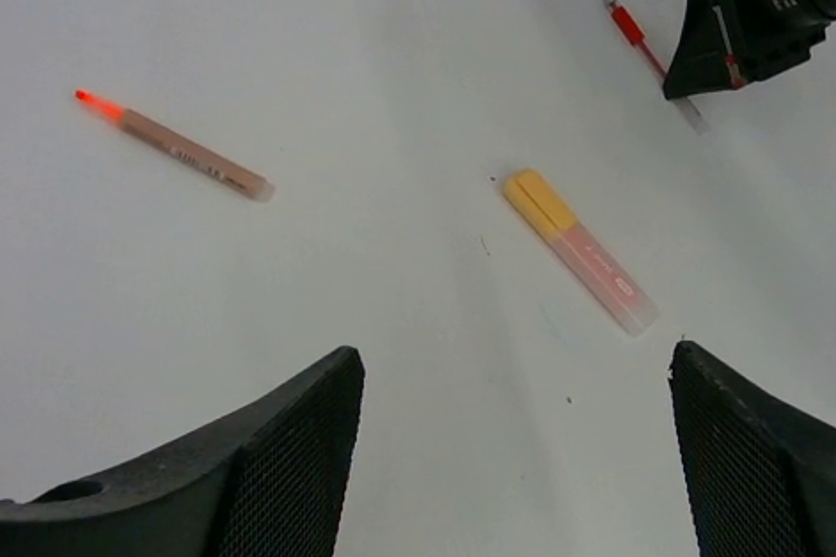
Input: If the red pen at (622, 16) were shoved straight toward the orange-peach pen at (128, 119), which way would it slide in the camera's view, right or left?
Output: Left.
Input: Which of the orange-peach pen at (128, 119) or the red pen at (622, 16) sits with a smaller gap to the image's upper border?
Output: The red pen.
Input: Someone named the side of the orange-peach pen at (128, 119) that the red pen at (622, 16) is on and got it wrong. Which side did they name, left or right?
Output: Left.
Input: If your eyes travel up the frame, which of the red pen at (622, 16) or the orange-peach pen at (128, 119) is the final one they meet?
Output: The red pen.
